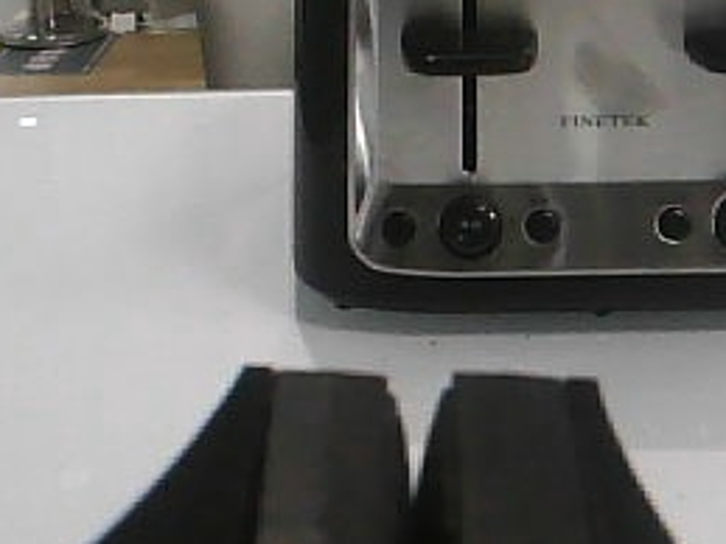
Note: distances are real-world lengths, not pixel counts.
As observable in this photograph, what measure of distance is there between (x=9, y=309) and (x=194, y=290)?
8.1 centimetres

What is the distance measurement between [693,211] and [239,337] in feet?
0.65

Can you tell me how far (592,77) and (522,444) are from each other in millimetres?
460

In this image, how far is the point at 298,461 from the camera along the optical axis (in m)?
0.10

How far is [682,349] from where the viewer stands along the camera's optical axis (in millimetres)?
568

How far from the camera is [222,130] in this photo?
0.85m

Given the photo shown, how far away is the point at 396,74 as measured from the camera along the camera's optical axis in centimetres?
54.8

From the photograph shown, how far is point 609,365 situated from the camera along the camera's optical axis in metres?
0.56

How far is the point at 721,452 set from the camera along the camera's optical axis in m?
0.49

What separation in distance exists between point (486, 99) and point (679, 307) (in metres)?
0.12

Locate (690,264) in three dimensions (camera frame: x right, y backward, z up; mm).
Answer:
(135, -564, 3)

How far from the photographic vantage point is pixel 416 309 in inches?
23.06

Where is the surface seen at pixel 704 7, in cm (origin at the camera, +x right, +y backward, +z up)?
(13.6, -53.6, 10.5)

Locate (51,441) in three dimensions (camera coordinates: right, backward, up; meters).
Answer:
(-0.113, -0.516, -0.061)

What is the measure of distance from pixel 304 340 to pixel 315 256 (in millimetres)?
36

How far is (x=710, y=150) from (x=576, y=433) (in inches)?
18.62

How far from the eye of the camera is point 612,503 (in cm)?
9.8

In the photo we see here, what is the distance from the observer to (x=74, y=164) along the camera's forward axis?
801 mm
